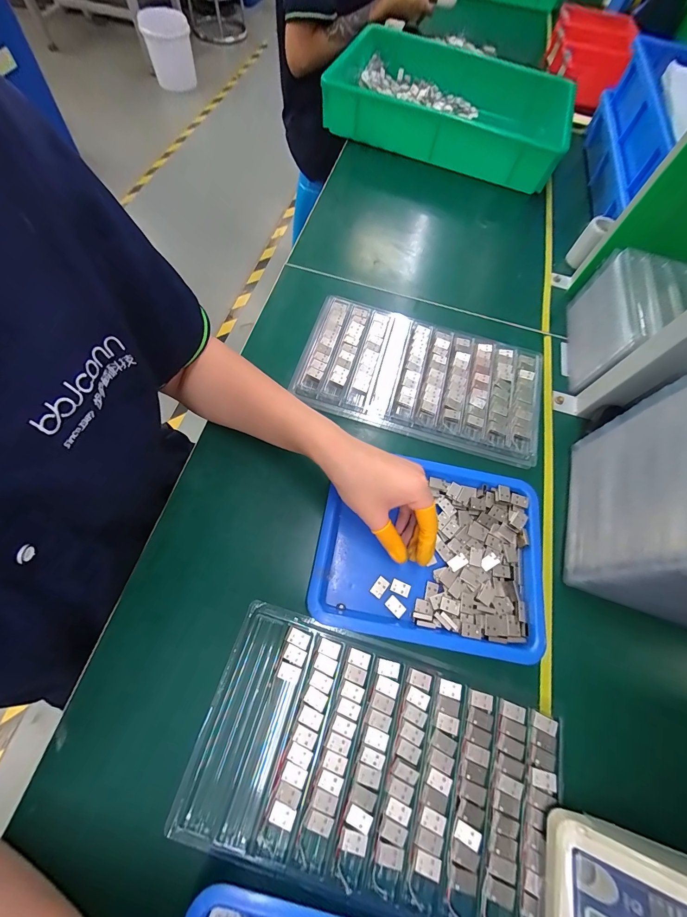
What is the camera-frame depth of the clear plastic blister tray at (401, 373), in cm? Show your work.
Edge pixels: (305, 347), (539, 413)
Real size parallel to the image plane ~ 30.6 cm
Size in pixels = sqrt((539 - 305)**2 + (413 - 347)**2) = 243 px
Focal length ~ 340 px
Depth = focal length * real size / size in pixels = 340 * 30.6 / 243 = 42.8 cm
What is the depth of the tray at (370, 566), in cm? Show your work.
Edge pixels: (308, 584), (542, 583)
Real size parallel to the image plane ~ 22.9 cm
Size in pixels = sqrt((542 - 308)**2 + (584 - 583)**2) = 234 px
Depth = focal length * real size / size in pixels = 340 * 22.9 / 234 = 33.3 cm
